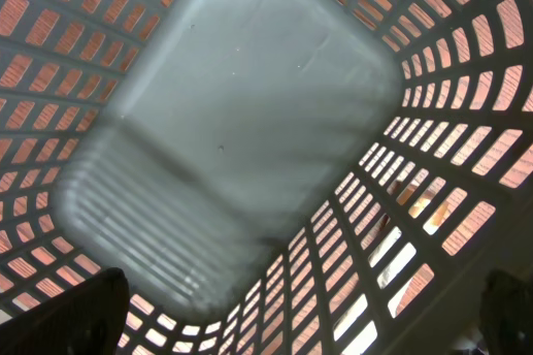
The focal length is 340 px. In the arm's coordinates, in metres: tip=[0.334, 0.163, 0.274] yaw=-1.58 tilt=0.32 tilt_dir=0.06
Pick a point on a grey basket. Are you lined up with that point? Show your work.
Grey basket: pixel (473, 188)
Going straight down, the gripper lands at: (303, 168)
Error right in the image ≈ 0.081 m
Error up in the image ≈ 0.018 m, after correcting for the viewing angle (in raw pixels, the point is below the landing spot)
Image right, in the arm's axes = (cos(yaw), sin(yaw)) = (cos(-1.58), sin(-1.58)) = (-0.009, -1.000)
Image up, in the arm's axes = (-sin(yaw), cos(yaw)) = (1.000, -0.009)
Move = error right * image right + error up * image up = 0.081 * (-0.009, -1.000) + 0.018 * (1.000, -0.009) = (0.017, -0.081) m
New position = tip + move = (0.334, 0.163) + (0.017, -0.081) = (0.351, 0.082) m
Distance to move = sqrt(0.017^2 + (-0.081)^2) = 0.083 m
Lined up (within 0.02 m)? 0.083 >= 0.02, so no
